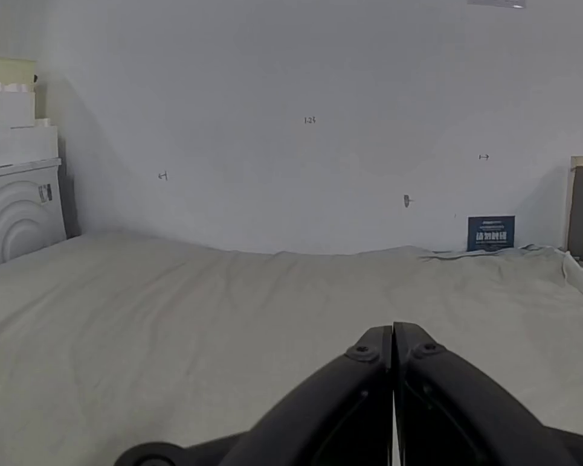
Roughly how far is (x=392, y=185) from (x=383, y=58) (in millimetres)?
441

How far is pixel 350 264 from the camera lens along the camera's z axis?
3.534 feet

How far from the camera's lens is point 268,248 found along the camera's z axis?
1.322 m

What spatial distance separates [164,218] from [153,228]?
0.286 feet

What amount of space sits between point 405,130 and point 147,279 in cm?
95.3

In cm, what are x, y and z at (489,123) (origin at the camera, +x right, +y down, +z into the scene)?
(65.4, -36.4, 97.0)

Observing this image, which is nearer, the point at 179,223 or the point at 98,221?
the point at 179,223

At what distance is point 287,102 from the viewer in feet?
3.790

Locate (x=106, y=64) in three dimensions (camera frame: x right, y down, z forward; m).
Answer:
(-0.916, -0.705, 1.360)

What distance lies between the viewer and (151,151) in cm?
137.9

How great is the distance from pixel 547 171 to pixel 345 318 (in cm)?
88.3

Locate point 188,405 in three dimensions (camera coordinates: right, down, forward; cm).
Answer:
(-18.2, 27.9, 51.8)

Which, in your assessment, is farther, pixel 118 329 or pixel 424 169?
pixel 424 169

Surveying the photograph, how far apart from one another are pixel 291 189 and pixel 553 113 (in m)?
0.990

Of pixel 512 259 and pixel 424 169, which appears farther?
pixel 424 169

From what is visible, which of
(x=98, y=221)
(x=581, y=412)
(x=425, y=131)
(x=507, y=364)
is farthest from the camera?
(x=98, y=221)

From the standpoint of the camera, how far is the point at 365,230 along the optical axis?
1.195 m

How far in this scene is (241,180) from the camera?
1.284m

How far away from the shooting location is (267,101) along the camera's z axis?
3.857ft

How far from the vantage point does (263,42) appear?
112.3 centimetres

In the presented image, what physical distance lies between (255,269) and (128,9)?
4.165ft

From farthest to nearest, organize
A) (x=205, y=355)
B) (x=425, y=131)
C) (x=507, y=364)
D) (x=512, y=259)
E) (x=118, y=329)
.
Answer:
(x=425, y=131) > (x=512, y=259) > (x=118, y=329) > (x=205, y=355) > (x=507, y=364)

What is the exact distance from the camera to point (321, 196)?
120.9cm
